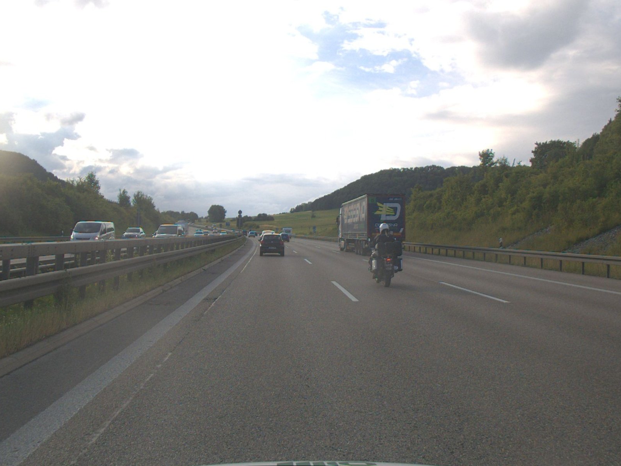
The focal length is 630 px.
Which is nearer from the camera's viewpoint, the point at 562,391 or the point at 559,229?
the point at 562,391

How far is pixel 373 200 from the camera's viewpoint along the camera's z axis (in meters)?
40.8

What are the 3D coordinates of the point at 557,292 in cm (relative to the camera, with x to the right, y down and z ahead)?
(651, 150, 1673)

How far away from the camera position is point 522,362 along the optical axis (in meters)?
7.57

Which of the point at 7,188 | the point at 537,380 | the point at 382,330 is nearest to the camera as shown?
the point at 537,380

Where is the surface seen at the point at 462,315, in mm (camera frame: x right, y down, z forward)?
(2865, 1484, 11880)

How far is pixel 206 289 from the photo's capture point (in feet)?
54.8

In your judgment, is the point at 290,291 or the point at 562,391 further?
the point at 290,291

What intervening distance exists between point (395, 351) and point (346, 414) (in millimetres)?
3040

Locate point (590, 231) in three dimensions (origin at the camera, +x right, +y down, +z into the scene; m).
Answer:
(16.81, -0.10, 38.11)

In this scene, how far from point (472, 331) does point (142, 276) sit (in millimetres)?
10284

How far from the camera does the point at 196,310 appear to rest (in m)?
12.3

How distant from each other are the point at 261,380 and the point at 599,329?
6380 mm

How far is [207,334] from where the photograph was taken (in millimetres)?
9551

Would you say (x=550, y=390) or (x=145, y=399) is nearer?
(x=145, y=399)

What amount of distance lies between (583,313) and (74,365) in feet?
31.5

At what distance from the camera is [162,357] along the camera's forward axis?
7711 mm

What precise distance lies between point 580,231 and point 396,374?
3534 cm

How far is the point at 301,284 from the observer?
18.9 metres

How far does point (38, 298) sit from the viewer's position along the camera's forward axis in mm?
8750

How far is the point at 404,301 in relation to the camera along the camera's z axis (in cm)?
1443

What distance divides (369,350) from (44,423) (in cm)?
444

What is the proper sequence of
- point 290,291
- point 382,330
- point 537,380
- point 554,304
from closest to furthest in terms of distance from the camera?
point 537,380 → point 382,330 → point 554,304 → point 290,291
